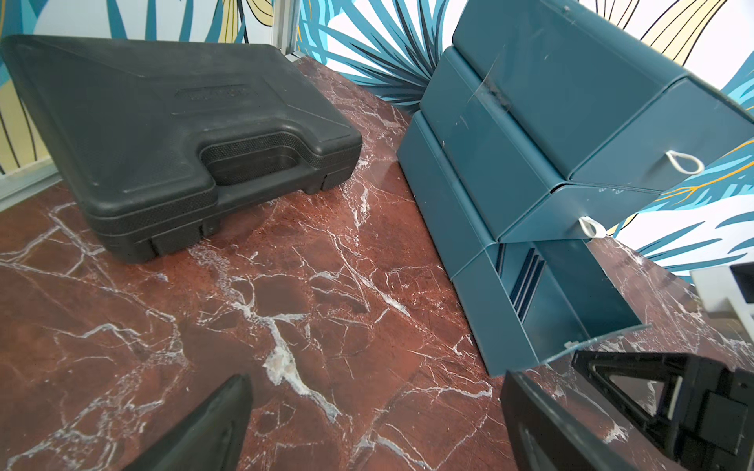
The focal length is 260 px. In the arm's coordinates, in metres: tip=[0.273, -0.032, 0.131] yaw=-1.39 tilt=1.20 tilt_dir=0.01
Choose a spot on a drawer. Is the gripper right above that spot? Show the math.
Drawer: pixel (530, 122)
Where the gripper would land: (304, 424)
Error right in the image ≈ 0.115 m
Error up in the image ≈ 0.178 m
Image right, in the arm's axes = (cos(yaw), sin(yaw)) = (cos(-1.39), sin(-1.39)) = (0.180, -0.984)
Image up, in the arm's axes = (-sin(yaw), cos(yaw)) = (0.984, 0.180)
Move = error right · image right + error up · image up = 0.115 · (0.180, -0.984) + 0.178 · (0.984, 0.180) = (0.196, -0.081) m
Target = tip + move = (0.273, -0.032) + (0.196, -0.081) = (0.469, -0.113) m
Length of the move = √(0.196² + (-0.081)²) = 0.212 m
Lined up (within 0.02 m)? 0.212 ≥ 0.02, so no
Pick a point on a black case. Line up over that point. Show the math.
Black case: pixel (163, 122)
Where the gripper would land: (304, 424)
Error right in the image ≈ -0.150 m
Error up in the image ≈ 0.169 m
Image right, in the arm's axes = (cos(yaw), sin(yaw)) = (cos(-1.39), sin(-1.39)) = (0.180, -0.984)
Image up, in the arm's axes = (-sin(yaw), cos(yaw)) = (0.984, 0.180)
Move = error right · image right + error up · image up = -0.150 · (0.180, -0.984) + 0.169 · (0.984, 0.180) = (0.139, 0.178) m
Target = tip + move = (0.273, -0.032) + (0.139, 0.178) = (0.412, 0.146) m
Length of the move = √(0.139² + 0.178²) = 0.226 m
Lined up to begin with (within 0.02 m)? 0.226 ≥ 0.02, so no
